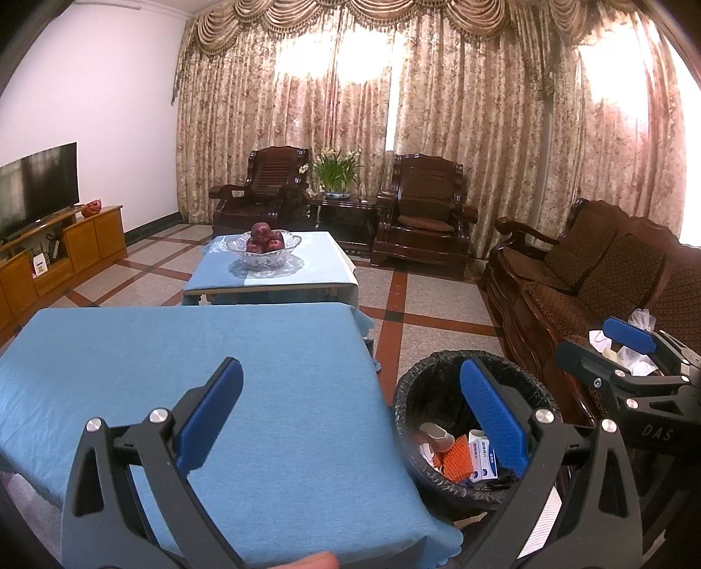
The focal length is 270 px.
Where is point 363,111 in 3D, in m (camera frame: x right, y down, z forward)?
(0.119, -1.834, 2.369)

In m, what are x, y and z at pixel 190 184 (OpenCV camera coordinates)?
(-2.307, -1.485, 3.146)

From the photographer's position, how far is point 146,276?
1.832 meters

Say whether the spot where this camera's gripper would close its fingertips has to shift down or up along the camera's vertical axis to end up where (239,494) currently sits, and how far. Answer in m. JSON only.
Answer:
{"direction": "down", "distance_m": 0.245}

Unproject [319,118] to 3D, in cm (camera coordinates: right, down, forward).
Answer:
(-34.6, -181.1, 246.7)

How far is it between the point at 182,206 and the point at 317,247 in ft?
11.225

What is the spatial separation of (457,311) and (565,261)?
88.3cm

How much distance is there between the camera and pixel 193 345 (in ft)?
1.712

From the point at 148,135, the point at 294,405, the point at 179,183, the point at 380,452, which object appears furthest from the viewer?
the point at 179,183

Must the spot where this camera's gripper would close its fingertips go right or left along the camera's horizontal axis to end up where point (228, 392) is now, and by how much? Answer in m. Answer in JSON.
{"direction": "left", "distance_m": 0.050}

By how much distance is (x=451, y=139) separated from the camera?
2.316 metres

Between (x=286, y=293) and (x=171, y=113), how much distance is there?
390.4cm

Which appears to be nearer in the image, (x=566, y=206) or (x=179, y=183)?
(x=566, y=206)

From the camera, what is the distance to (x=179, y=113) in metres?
2.677

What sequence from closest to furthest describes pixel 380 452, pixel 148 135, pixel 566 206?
pixel 380 452 → pixel 566 206 → pixel 148 135

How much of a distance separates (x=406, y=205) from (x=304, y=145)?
4.259ft

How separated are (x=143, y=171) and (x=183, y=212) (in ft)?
3.203

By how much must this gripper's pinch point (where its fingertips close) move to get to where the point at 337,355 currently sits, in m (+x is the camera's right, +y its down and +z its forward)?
(-0.031, 0.105, 0.419)

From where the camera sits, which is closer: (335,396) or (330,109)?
(335,396)

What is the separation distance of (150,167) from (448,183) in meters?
3.700

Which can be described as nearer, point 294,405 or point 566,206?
point 294,405

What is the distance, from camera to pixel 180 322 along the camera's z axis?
0.584 metres

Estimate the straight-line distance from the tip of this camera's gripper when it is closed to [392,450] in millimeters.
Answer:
317

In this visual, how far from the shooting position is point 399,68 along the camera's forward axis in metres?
2.075

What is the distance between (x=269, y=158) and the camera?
8.641ft

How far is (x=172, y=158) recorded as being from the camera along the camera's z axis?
2.953 metres

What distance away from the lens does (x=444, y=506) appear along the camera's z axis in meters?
0.274
